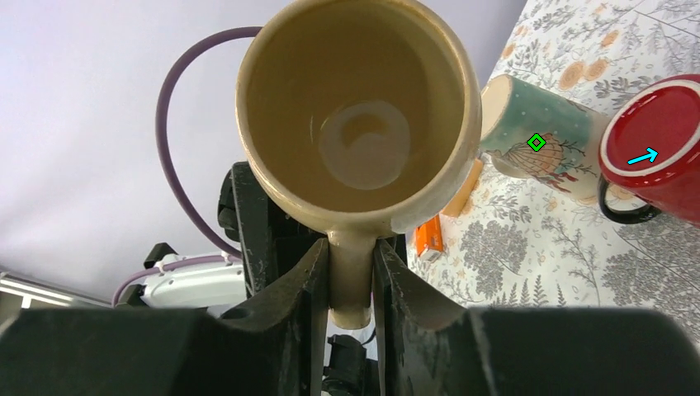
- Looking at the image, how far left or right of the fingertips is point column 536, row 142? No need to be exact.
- 17cm to the right
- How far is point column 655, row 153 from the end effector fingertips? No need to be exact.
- 22cm
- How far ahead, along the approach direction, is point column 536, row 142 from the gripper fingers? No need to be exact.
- 18cm
